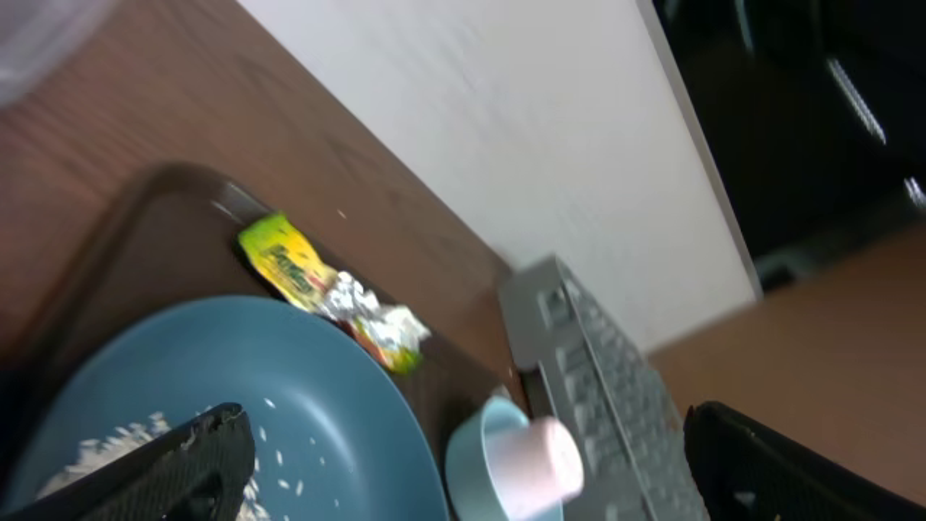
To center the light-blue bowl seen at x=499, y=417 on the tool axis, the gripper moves 3.0 centimetres right and 22.9 centimetres down.
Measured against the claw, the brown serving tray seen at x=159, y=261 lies left.
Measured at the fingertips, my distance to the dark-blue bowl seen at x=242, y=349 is 19.2 centimetres.
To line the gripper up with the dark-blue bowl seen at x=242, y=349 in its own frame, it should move 11.7 centimetres left and 7.8 centimetres down.
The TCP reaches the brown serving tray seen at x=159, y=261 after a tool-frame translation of 16.6 centimetres left, 3.9 centimetres down and 15.6 centimetres forward.
